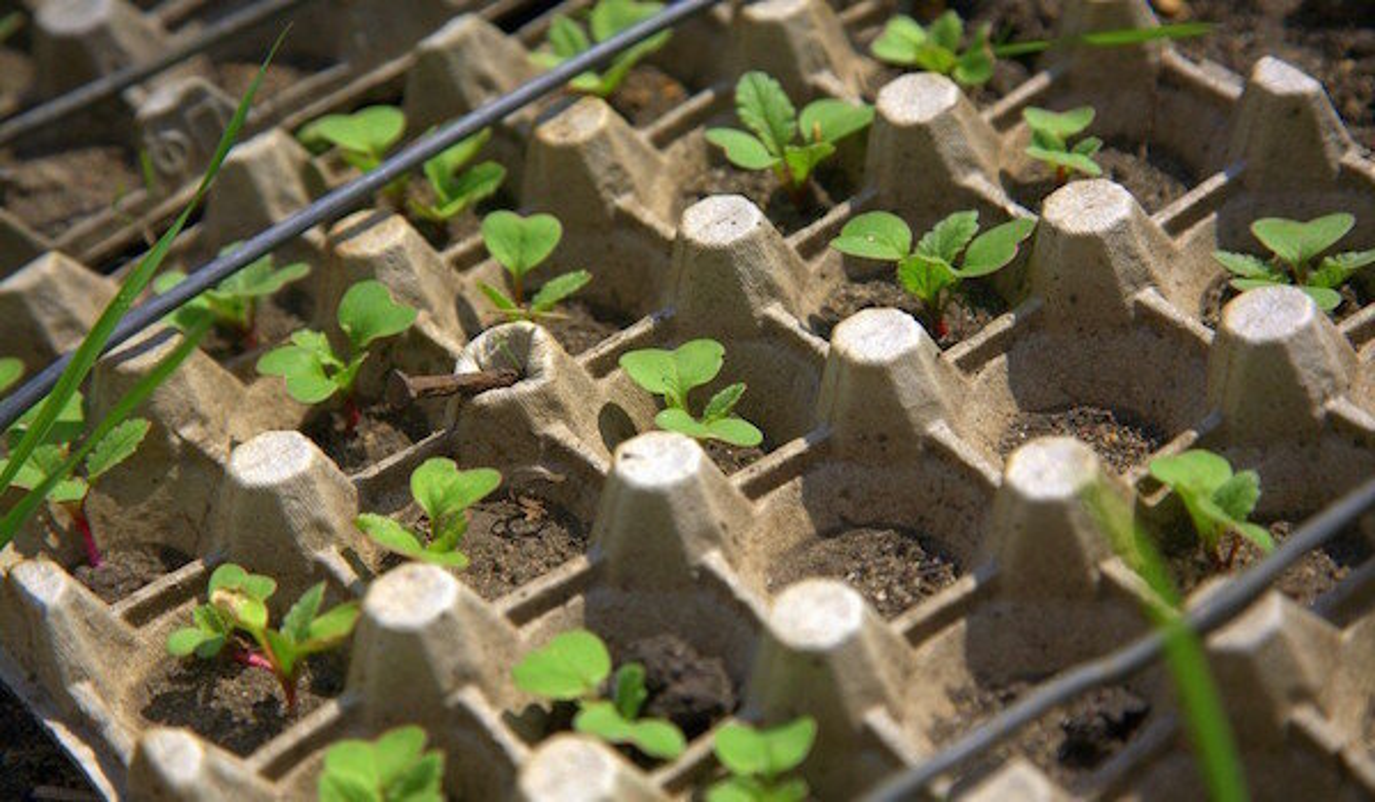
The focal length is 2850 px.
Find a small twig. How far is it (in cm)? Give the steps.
Position in the image: (445, 386)
Opposite edges: (388, 392), (519, 376)
Apparent span = √((519 - 388)² + (392 - 376)²) = 132 px
Physical span ≈ 2.9 cm
Depth = focal length × physical span / apparent span = 2850 × 2.9 / 132 = 62.6 cm
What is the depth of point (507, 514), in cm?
61.8
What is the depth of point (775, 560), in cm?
59.5
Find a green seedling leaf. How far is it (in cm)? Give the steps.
Position in the image: (631, 732)
Opposite edges: (576, 716), (686, 748)
Apparent span = √((686 - 576)² + (748 - 716)²) = 115 px
Physical span ≈ 2.2 cm
Depth = focal length × physical span / apparent span = 2850 × 2.2 / 115 = 54.5 cm
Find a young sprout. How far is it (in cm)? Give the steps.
Position in the image: (933, 253)
Opposite edges: (833, 246), (1014, 255)
Apparent span = √((1014 - 833)² + (255 - 246)²) = 181 px
Physical span ≈ 4.0 cm
Depth = focal length × physical span / apparent span = 2850 × 4.0 / 181 = 63.0 cm
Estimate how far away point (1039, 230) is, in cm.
62.0
